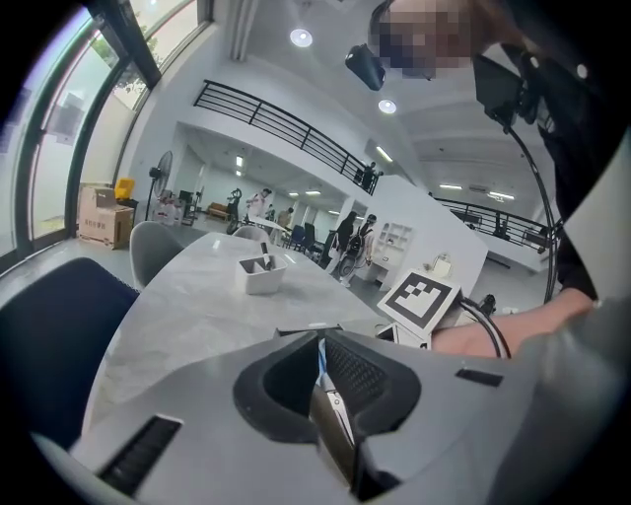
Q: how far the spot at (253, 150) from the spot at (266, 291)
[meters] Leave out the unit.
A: 4.16
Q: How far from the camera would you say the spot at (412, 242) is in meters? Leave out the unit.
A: 3.44
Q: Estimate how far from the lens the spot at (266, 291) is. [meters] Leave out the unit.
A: 0.41
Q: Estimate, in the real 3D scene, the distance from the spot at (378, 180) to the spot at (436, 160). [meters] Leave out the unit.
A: 2.93
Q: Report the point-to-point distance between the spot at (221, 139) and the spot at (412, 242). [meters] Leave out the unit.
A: 5.62
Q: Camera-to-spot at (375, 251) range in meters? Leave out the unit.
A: 4.24
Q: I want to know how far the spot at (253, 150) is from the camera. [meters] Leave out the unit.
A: 3.15
